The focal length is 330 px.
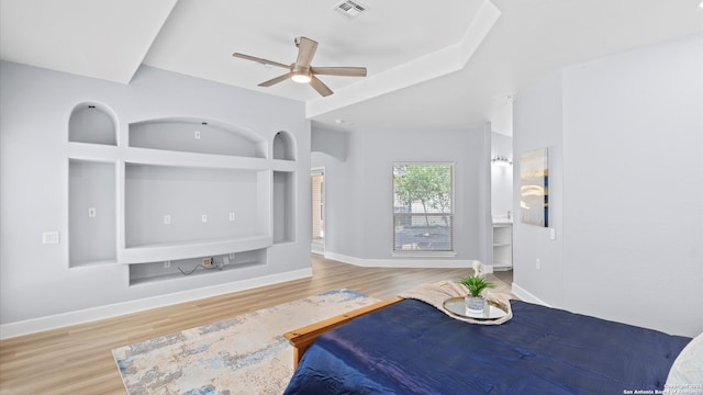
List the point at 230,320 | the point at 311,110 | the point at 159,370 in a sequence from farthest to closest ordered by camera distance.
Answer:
the point at 311,110 > the point at 230,320 > the point at 159,370

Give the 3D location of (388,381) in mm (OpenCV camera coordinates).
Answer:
(163, 817, 1453)

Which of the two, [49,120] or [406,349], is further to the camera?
[49,120]

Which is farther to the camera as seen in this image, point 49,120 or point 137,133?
point 137,133

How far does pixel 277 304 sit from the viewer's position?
4145 mm

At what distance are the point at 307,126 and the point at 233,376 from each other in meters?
4.03

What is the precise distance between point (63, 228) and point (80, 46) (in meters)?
1.89

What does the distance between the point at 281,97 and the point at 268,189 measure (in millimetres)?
1496

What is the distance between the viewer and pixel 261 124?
16.5 feet

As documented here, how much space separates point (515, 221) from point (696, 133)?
6.92 feet

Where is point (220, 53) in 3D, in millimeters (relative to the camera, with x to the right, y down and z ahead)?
(-1484, -1633, 3701)

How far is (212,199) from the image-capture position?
4.93m

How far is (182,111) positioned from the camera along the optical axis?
4.31 metres

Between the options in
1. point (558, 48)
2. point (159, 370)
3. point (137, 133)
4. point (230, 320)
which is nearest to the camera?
point (159, 370)

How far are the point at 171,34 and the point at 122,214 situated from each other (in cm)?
210

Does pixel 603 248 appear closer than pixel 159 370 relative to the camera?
No

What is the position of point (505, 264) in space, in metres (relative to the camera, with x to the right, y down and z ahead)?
(2.95, 1.29, 6.25)

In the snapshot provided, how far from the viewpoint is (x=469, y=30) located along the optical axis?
3.13 m

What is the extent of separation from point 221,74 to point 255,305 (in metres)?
3.03

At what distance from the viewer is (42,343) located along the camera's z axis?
3088mm

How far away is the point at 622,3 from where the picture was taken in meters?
2.31

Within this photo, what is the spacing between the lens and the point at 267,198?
5.11 metres

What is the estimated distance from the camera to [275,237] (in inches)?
220
